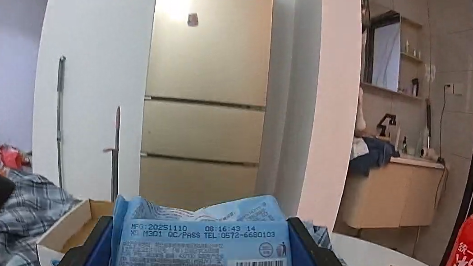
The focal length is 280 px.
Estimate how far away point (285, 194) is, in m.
1.52
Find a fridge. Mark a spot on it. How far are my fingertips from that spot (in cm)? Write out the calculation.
Where the fingertips would meet: at (199, 224), depth ≈ 12.9 cm
Fridge: at (207, 81), depth ≈ 113.6 cm
Forward = object depth − fingertip depth = 113.6 − 12.9 = 100.7 cm
Right of the fingertips ≈ 4.1 cm
Down from the fingertips ≈ -31.2 cm
Distance = √(forward² + right² + down²) = √(100.7² + 4.1² + (-31.2)²) = 105.5 cm
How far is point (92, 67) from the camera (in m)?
1.64
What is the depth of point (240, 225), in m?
0.10
